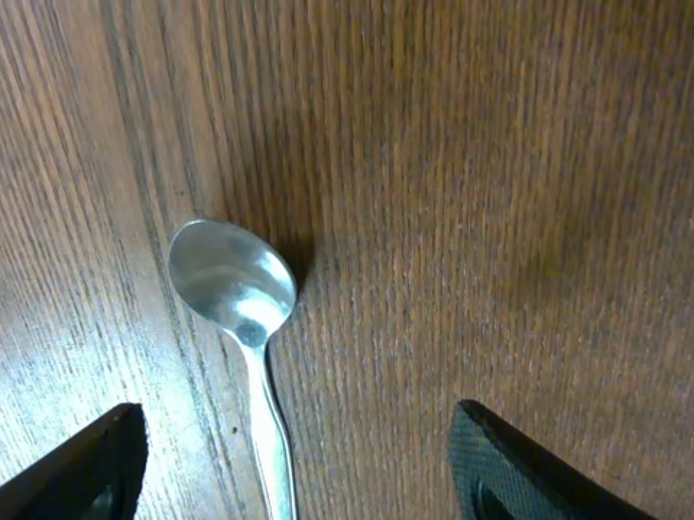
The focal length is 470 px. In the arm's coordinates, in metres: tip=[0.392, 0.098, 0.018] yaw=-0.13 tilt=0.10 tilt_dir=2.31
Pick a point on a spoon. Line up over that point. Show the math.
Spoon: pixel (233, 280)
Where the gripper would land: (306, 353)
Offset right in the picture: about -0.017 m
Offset up in the picture: about 0.022 m
Picture right, in the arm's axes = (cos(yaw), sin(yaw)) = (cos(-0.13), sin(-0.13)) = (0.992, -0.130)
Picture up, in the arm's axes = (-sin(yaw), cos(yaw)) = (0.130, 0.992)
Move = offset right * picture right + offset up * picture up = -0.017 * (0.992, -0.130) + 0.022 * (0.130, 0.992) = (-0.014, 0.024) m
Target = tip + move = (0.392, 0.098) + (-0.014, 0.024) = (0.378, 0.122) m
Length of the move = sqrt((-0.014)^2 + 0.024^2) = 0.028 m
Lined up before moving (within 0.02 m)? 0.028 >= 0.02, so no
